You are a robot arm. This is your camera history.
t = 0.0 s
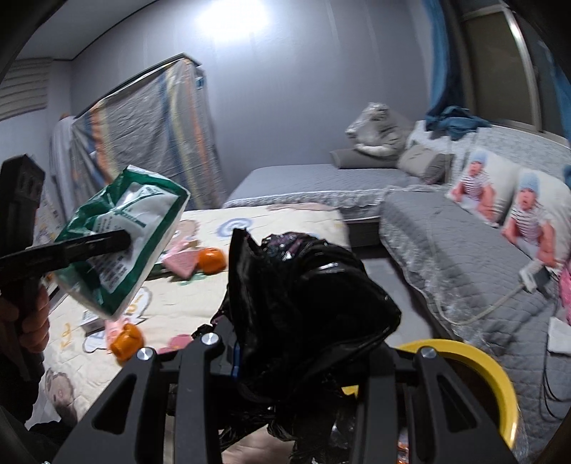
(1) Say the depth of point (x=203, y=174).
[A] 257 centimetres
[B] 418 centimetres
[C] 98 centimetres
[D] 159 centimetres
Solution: D
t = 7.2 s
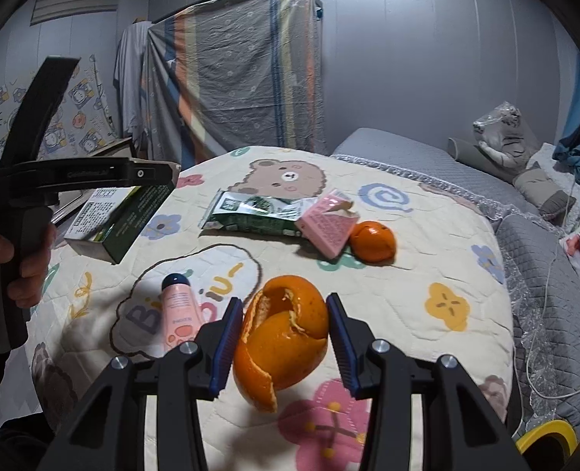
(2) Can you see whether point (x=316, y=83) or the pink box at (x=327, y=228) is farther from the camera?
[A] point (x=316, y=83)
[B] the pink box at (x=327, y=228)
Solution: A
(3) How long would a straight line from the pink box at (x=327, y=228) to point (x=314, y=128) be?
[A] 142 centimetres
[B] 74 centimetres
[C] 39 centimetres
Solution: A
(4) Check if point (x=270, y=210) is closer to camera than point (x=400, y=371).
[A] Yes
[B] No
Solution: B
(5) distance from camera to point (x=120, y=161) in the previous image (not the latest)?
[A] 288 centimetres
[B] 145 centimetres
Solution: B
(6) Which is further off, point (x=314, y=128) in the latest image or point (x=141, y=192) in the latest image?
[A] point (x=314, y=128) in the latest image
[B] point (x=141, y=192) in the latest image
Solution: A
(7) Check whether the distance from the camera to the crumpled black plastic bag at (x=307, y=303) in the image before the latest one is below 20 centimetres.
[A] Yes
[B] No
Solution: A
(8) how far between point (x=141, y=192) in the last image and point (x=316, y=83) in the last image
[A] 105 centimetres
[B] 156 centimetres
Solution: B
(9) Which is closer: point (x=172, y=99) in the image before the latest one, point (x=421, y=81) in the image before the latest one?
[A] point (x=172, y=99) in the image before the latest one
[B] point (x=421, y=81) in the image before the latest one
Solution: A
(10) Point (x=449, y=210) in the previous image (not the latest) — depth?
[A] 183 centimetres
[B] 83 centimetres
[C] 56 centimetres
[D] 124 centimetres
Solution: B
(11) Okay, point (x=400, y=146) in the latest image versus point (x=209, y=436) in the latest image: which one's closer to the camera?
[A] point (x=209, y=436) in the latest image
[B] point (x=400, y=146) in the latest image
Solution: A
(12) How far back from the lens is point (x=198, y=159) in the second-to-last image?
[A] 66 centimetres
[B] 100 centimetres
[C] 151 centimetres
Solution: C
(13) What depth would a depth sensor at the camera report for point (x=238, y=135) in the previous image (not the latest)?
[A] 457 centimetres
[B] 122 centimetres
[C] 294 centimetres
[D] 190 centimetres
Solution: D
